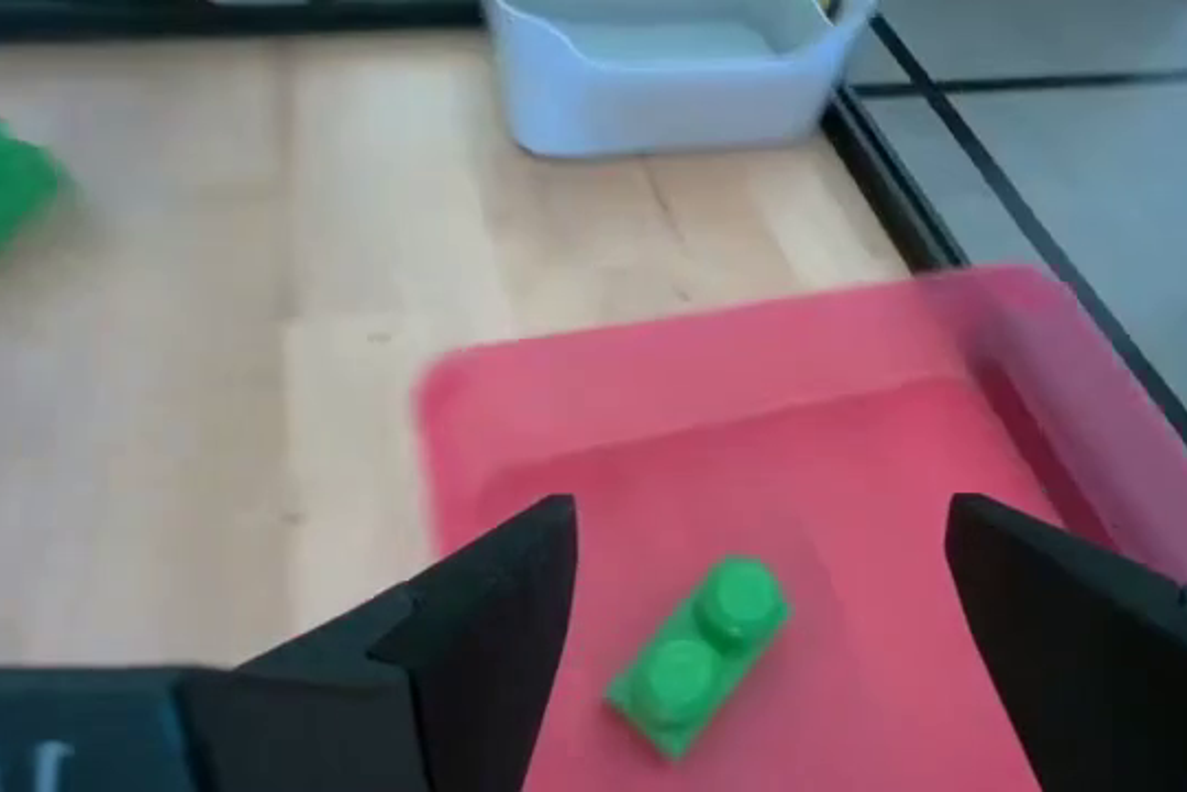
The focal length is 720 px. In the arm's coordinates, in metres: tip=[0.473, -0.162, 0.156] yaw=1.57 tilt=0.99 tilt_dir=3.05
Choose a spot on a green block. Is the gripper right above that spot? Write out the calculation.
Green block: at (697, 658)
Where the gripper would land: (674, 699)
Offset right in the image ~ 0.006 m
Offset up in the image ~ 0.010 m
Image right, in the arm's axes = (cos(yaw), sin(yaw)) = (cos(1.57), sin(1.57)) = (0.001, 1.000)
Image up, in the arm's axes = (-sin(yaw), cos(yaw)) = (-1.000, 0.001)
Move = offset right * image right + offset up * image up = 0.006 * (0.001, 1.000) + 0.010 * (-1.000, 0.001) = (-0.010, 0.006) m
New position = tip + move = (0.473, -0.162) + (-0.010, 0.006) = (0.463, -0.156) m
Distance to move = sqrt((-0.010)**2 + 0.006**2) = 0.012 m
Lined up (within 0.02 m)? 0.012 < 0.02, so yes
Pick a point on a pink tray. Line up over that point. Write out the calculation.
Pink tray: at (774, 430)
Where the gripper would land: (674, 699)
Offset right in the image ~ 0.042 m
Offset up in the image ~ 0.112 m
Image right, in the arm's axes = (cos(yaw), sin(yaw)) = (cos(1.57), sin(1.57)) = (0.001, 1.000)
Image up, in the arm's axes = (-sin(yaw), cos(yaw)) = (-1.000, 0.001)
Move = offset right * image right + offset up * image up = 0.042 * (0.001, 1.000) + 0.112 * (-1.000, 0.001) = (-0.112, 0.042) m
New position = tip + move = (0.473, -0.162) + (-0.112, 0.042) = (0.361, -0.120) m
Distance to move = sqrt((-0.112)**2 + 0.042**2) = 0.120 m
Already lined up (within 0.02 m)? 0.120 >= 0.02, so no
